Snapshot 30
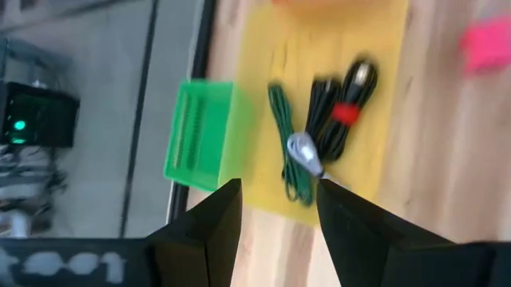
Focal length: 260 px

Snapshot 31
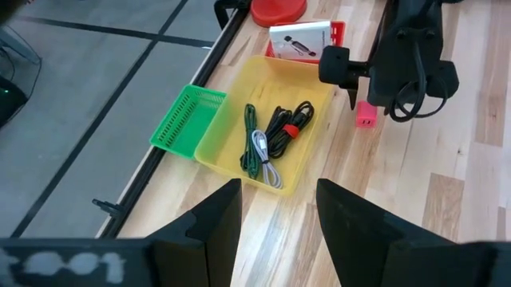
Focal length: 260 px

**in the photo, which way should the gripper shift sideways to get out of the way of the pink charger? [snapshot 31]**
Left

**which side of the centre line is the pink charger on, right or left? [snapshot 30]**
Right

